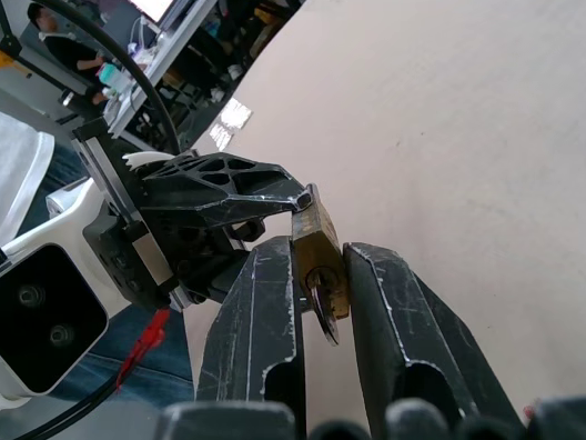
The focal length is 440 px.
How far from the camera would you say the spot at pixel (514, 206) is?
19.3 cm.
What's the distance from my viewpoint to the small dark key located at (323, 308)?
10.3 cm.
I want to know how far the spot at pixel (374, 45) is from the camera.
37.7 cm.
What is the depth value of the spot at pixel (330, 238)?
10.2 cm.
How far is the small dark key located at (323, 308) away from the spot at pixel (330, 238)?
1.7 cm.
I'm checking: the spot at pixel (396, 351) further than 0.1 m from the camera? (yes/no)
No.
